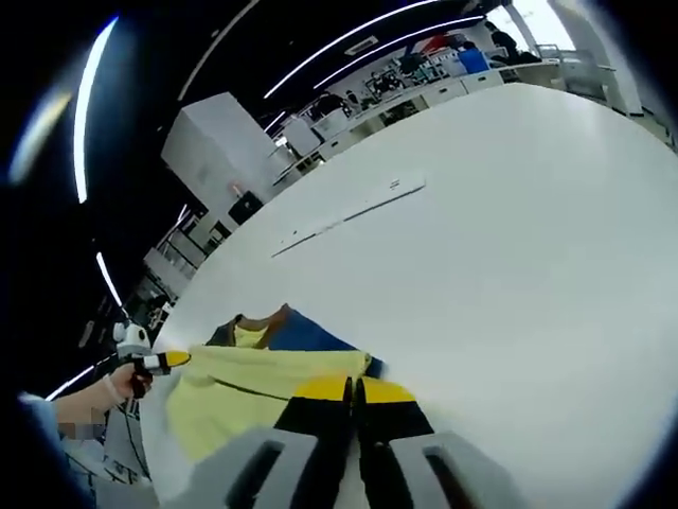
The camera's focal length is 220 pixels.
From the lens, the spot at (x=421, y=177) is about 26.6 cm away.
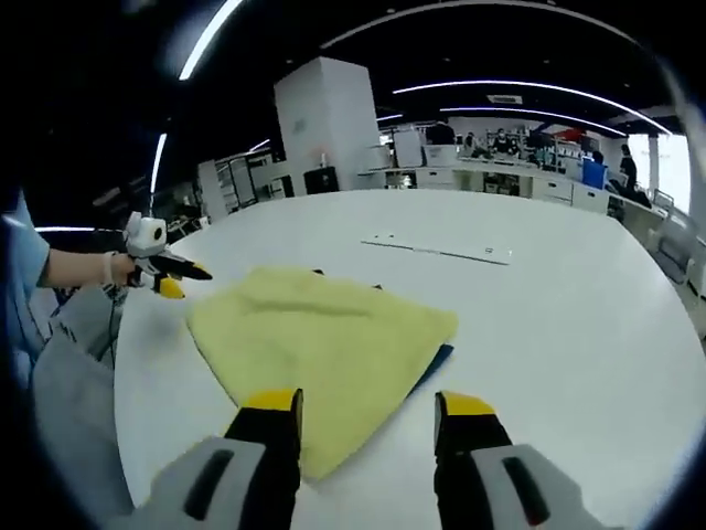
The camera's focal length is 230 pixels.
From the lens, the spot at (x=335, y=202) is about 95.2 cm away.
